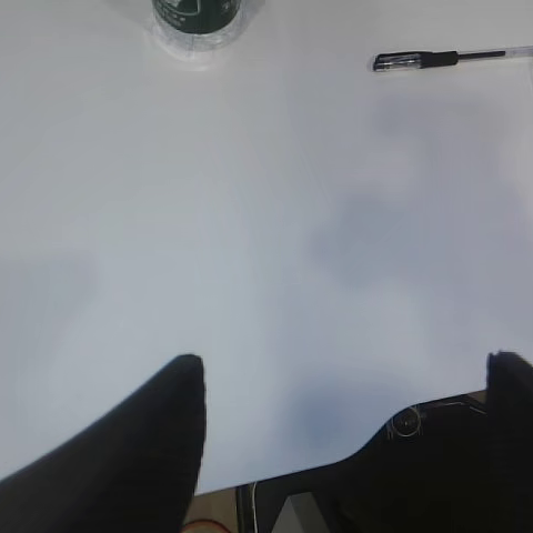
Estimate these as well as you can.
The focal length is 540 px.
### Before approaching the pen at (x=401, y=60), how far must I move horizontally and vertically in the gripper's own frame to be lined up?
Right: 4 cm, up: 6 cm.

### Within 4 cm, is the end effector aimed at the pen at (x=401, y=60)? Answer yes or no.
No.

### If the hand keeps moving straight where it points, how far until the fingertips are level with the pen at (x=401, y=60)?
34 cm.

